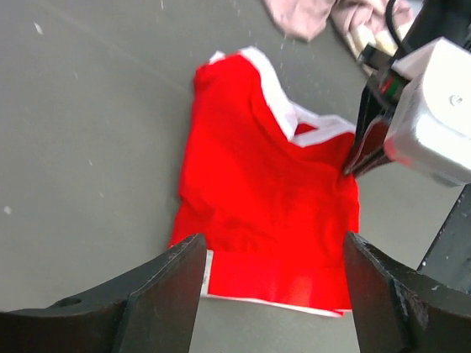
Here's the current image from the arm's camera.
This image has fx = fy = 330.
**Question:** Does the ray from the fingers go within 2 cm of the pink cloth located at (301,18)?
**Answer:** no

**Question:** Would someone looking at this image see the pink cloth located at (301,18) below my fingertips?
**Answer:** no

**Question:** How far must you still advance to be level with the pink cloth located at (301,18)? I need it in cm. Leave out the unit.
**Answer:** 31.4

